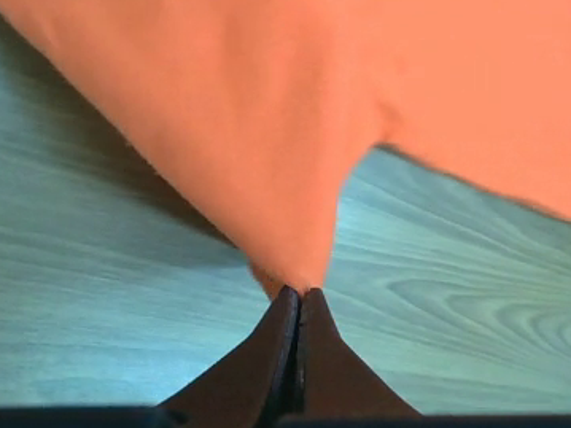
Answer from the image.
Query: Does the spot at (428, 206) appear closer to the camera than the spot at (143, 201) in this picture?
A. Yes
B. No
Result: B
Query: Where along the depth axis is the spot at (83, 131), counting from the camera?
A. 0.036 m
B. 0.129 m
C. 0.068 m
D. 0.243 m
Result: D
Query: How far back from the lens is the spot at (54, 182)?
A. 0.069 m
B. 0.037 m
C. 0.128 m
D. 0.239 m
Result: D
Query: What's the camera's distance to the spot at (190, 105)?
A. 0.362 m
B. 0.245 m
Result: B
Query: Compute the depth of the spot at (213, 215) in camera coordinates.
A. 0.247 m
B. 0.418 m
Result: A
